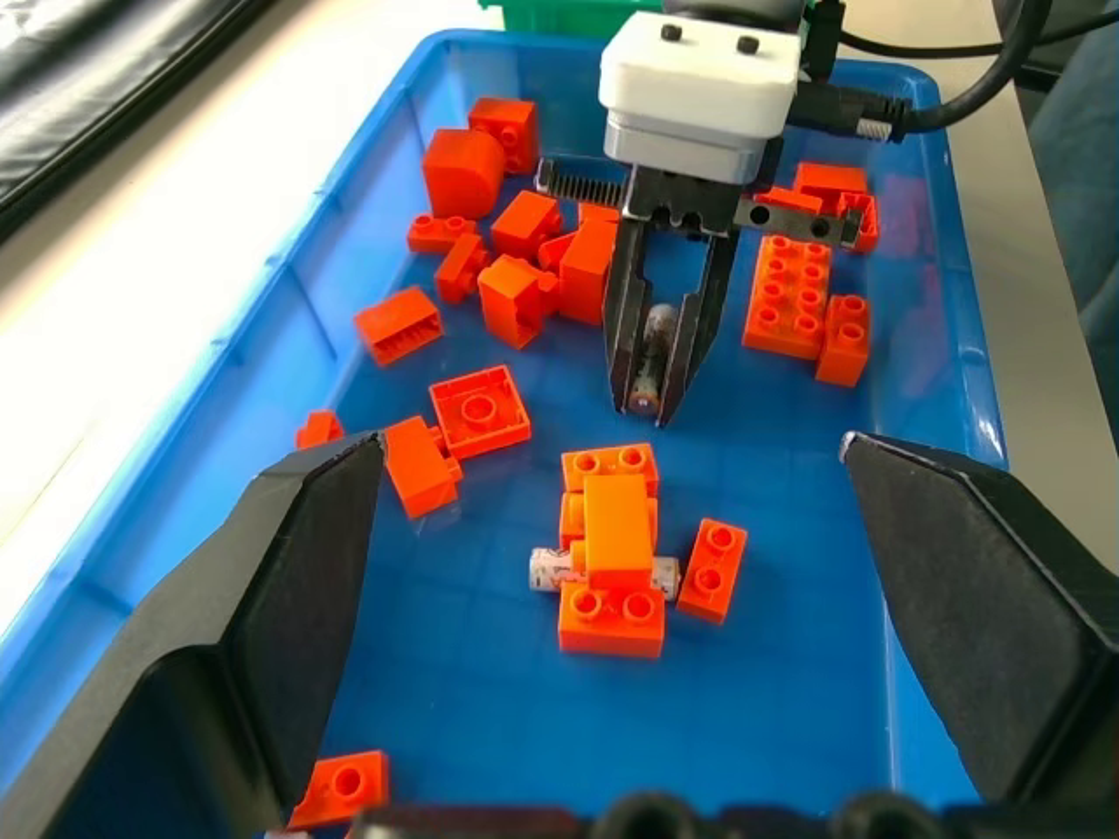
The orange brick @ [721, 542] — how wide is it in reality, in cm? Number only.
1.4

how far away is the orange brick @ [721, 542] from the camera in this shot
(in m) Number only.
0.215

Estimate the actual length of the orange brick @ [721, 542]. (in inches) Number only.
1.2

